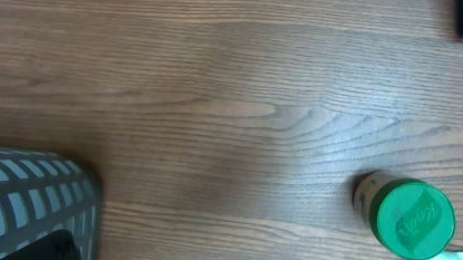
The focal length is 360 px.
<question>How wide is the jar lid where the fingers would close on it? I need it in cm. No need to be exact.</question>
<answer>6</answer>
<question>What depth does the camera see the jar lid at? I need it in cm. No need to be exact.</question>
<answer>30</answer>
